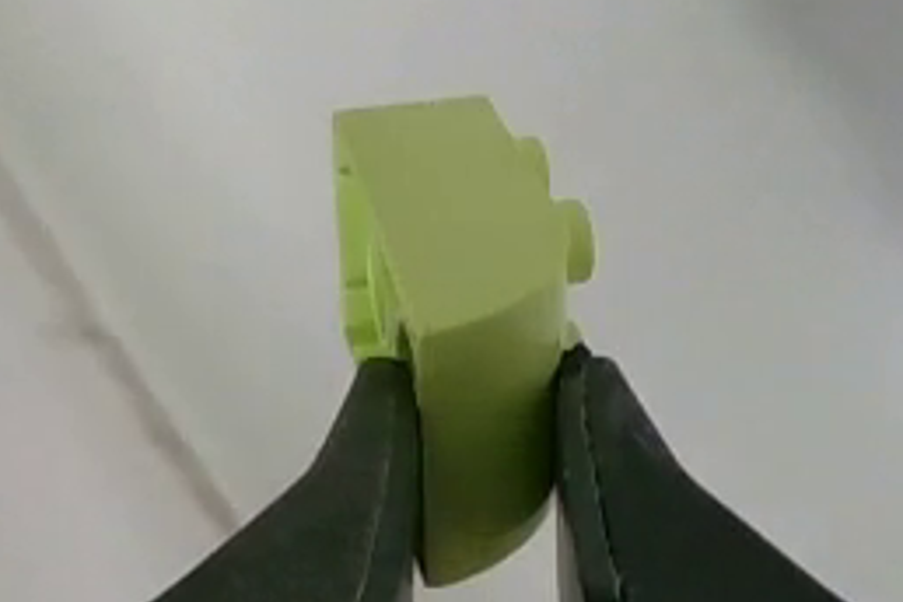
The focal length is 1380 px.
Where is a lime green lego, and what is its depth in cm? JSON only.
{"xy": [460, 246], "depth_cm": 13.7}
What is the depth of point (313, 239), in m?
0.398
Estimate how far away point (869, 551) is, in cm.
31.3
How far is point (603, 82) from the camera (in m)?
0.325
